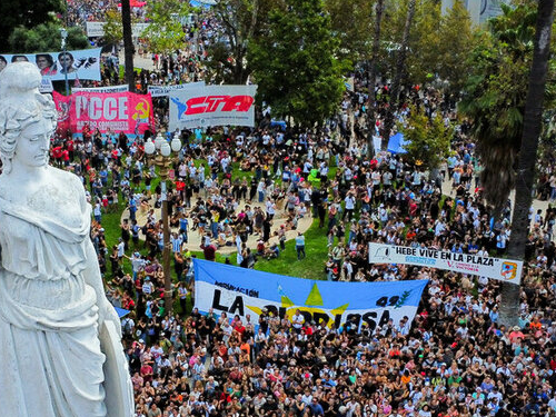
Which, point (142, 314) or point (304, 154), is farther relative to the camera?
point (304, 154)

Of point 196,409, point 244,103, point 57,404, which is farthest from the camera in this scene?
point 244,103

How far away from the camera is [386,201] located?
96.9 feet

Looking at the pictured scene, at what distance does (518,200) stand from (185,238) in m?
9.36

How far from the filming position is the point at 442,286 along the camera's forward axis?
23.2 metres

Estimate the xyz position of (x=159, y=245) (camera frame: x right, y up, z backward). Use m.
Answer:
(-3.25, -1.01, -26.42)

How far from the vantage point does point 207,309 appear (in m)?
21.7

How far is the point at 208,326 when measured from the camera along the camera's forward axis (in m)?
21.2

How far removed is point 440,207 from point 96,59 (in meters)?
16.5

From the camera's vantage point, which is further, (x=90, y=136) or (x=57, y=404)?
(x=90, y=136)

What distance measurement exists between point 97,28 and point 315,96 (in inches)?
845

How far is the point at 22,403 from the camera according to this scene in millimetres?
6976

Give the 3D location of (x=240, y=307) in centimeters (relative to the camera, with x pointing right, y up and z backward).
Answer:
(-83, -219, -2145)

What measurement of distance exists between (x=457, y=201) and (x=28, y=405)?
2466 cm

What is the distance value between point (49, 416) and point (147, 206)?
24.2 m

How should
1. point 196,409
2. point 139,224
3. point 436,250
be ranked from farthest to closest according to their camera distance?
point 139,224 > point 436,250 > point 196,409

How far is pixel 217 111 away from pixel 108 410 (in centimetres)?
2904

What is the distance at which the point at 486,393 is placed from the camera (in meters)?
18.1

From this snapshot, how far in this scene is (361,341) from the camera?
2064 centimetres

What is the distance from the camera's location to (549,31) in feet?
69.1

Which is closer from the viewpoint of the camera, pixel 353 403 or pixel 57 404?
pixel 57 404

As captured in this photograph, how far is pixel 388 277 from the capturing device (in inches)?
930

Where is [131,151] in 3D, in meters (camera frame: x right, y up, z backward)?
(-5.33, 2.07, -35.09)
